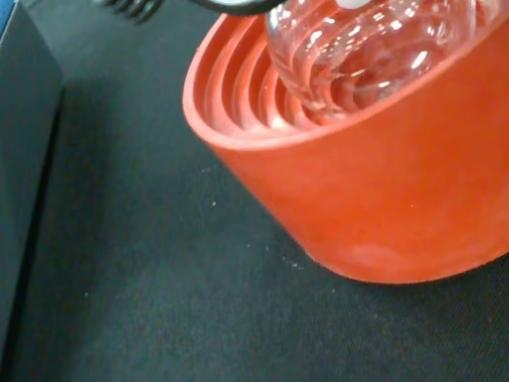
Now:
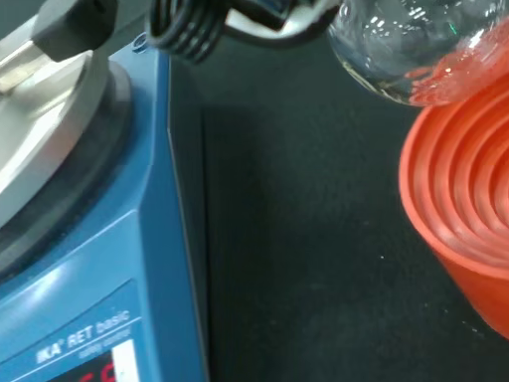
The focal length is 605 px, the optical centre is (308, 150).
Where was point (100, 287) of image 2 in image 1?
out of view
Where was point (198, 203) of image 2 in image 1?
[28, 171]
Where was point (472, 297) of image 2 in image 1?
[269, 209]
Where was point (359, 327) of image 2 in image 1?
[176, 283]
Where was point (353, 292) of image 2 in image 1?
[177, 246]
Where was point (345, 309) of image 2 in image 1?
[165, 266]
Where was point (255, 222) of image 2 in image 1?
[93, 188]
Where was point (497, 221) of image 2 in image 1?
[300, 115]
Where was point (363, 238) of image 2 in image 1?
[198, 186]
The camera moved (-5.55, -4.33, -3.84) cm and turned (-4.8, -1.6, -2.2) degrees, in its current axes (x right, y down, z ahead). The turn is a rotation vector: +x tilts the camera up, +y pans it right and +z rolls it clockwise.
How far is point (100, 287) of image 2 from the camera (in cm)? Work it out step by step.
Same point in image 1: out of view, so can't triangulate
Depth ~ 22.3 cm
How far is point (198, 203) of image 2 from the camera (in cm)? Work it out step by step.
Same point in image 1: (28, 171)
Lens distortion: small
Without the rotation = (28, 171) rotated by (4.8, 1.6, 2.2) degrees = (48, 110)
Parallax in x = 48 - 198 = -150 px
Pixels from centre = 48 - 308 = -260 px
Depth = (focal length * move right - pixels from centre * move ahead) / parallax = (605 * (-5.55) - (-260) * (-3.84)) / (-150) = (-3357.75 - 998.4) / (-150) = -4356.15 / (-150) = 29.0 cm
